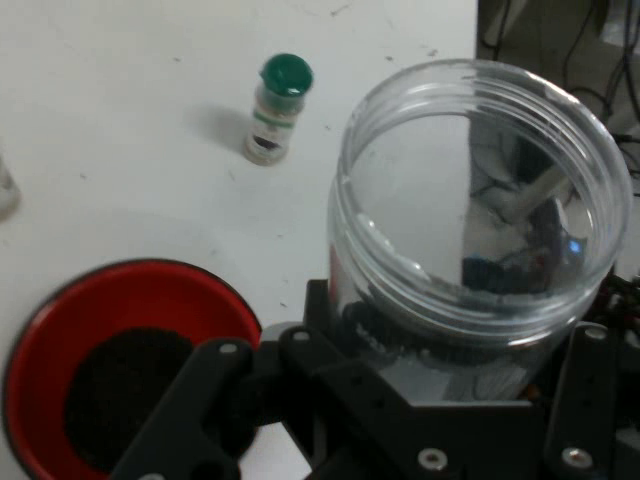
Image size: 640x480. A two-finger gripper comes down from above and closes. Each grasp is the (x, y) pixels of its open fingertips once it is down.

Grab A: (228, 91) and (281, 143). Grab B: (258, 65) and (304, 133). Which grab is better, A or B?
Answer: B

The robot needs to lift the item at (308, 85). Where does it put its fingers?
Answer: [[241, 88], [319, 110]]

